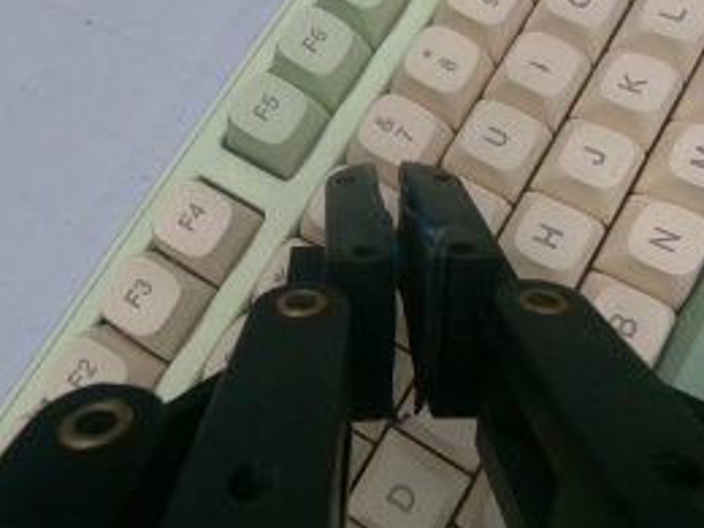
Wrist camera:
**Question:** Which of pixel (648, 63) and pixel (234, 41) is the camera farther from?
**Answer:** pixel (234, 41)

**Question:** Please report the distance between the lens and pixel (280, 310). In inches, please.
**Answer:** around 3.0 inches

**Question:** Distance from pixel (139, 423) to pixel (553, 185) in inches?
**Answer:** around 3.6 inches

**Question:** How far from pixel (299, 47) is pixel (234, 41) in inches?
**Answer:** around 2.5 inches

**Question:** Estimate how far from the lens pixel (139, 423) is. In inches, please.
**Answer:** around 2.4 inches

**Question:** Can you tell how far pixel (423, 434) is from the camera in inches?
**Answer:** around 4.3 inches

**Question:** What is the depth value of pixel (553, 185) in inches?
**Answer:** around 4.6 inches

